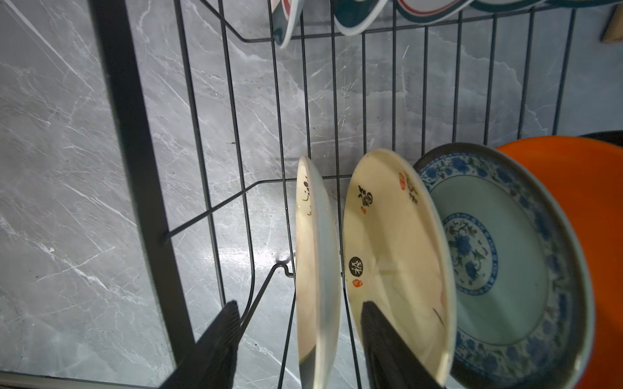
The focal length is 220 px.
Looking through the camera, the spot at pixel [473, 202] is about fifteen centimetres away.
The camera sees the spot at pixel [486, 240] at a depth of fourteen centimetres.
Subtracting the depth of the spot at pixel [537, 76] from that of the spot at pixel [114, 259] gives eight centimetres.
